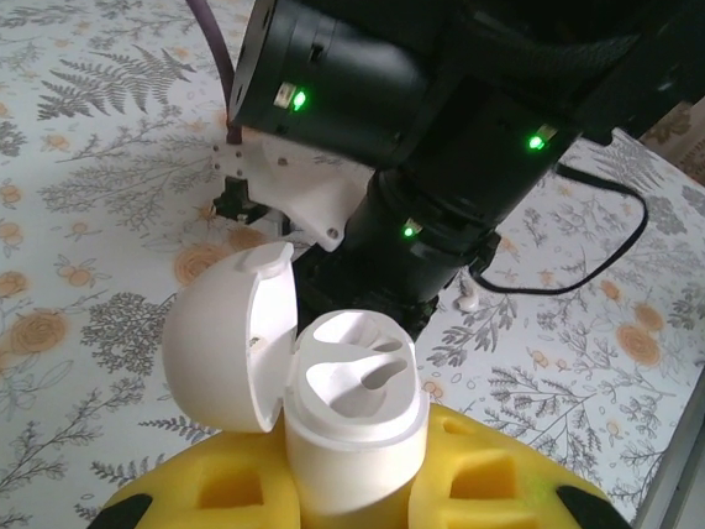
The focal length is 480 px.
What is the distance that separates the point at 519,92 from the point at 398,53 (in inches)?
1.68

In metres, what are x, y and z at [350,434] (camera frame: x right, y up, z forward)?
(0.000, -0.021, 0.061)

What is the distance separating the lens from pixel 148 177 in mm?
372

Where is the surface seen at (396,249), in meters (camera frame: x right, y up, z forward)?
(0.019, 0.007, 0.208)

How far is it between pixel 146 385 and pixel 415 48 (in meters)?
0.233

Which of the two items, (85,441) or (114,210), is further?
(114,210)

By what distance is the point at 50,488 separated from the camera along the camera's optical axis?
0.759ft

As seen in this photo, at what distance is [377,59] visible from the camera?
146mm

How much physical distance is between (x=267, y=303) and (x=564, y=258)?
0.440 meters

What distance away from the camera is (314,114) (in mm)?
151

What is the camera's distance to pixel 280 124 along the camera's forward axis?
0.153 meters

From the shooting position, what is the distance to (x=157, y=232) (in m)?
0.343

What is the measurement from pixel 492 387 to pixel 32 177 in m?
0.363

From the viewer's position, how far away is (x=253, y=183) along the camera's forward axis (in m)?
0.238

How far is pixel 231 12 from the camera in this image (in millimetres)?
569

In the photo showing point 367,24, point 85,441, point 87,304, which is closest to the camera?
point 367,24

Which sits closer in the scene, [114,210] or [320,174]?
[320,174]

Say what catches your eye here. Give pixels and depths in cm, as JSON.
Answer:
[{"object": "case", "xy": [352, 419], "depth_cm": 6.3}]
